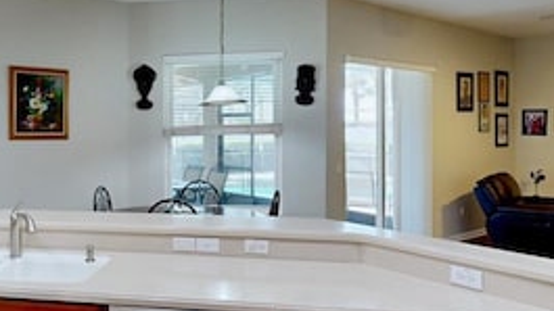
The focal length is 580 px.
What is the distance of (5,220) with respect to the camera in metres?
2.74

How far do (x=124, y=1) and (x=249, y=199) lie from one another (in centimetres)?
234

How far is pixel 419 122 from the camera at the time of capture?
7.41 m

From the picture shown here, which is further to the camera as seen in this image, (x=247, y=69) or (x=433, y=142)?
(x=433, y=142)

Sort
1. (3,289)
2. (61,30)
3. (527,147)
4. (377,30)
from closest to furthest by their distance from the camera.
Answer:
(3,289) < (61,30) < (377,30) < (527,147)

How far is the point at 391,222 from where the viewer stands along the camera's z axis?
7.58 meters

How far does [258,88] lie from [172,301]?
3.94 meters

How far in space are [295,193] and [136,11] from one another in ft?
7.84

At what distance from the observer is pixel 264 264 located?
2570 mm

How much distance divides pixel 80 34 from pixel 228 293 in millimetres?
3982

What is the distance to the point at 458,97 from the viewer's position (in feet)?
25.7

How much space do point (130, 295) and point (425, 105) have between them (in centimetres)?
586

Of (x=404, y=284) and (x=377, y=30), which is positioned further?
(x=377, y=30)

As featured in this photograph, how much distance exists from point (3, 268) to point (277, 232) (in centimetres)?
123

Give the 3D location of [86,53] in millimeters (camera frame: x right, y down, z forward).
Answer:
(-1845, -990, 5356)

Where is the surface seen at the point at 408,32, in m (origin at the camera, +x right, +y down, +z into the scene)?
(1.40, -1.39, 6.84)

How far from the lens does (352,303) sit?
6.77ft

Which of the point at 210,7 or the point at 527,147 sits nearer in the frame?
the point at 210,7

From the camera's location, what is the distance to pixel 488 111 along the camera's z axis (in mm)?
8522

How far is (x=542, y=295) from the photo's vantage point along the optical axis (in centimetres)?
208

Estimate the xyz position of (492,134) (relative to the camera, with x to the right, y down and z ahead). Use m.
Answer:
(2.82, -0.31, 8.64)

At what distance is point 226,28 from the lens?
18.5ft

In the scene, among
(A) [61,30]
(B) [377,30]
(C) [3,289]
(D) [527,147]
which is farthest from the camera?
(D) [527,147]
